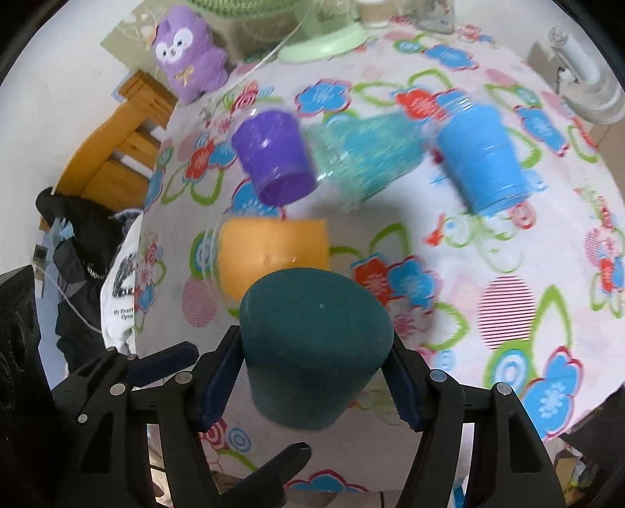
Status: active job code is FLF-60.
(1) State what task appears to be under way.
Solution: The gripper seems to be picking up or moving a cup over a table.
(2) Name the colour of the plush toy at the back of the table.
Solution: The plush toy is purple.
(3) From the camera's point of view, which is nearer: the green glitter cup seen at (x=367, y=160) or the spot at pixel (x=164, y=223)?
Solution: green glitter cup seen at (x=367, y=160)
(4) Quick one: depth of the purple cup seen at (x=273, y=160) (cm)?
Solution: 17.8
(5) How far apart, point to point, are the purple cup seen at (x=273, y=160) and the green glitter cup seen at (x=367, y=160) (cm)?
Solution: 7.6
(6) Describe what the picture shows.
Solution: A black gripper holds a cup above a table with a floral cloth, with more colourful cups and a plush toy on it.
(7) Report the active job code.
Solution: FLF-60
